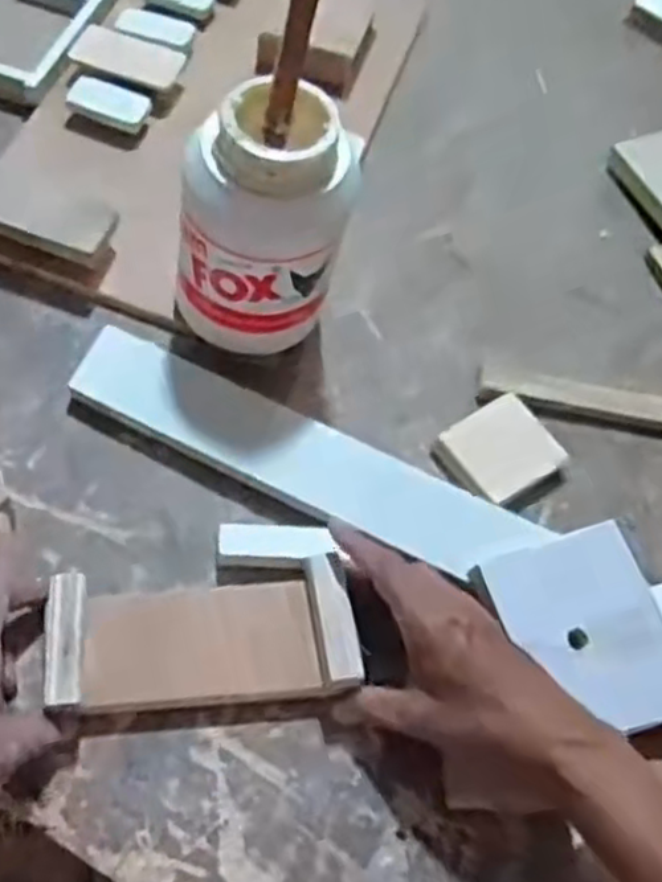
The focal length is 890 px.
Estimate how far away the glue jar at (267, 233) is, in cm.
52.6
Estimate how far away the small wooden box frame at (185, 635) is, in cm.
47.8
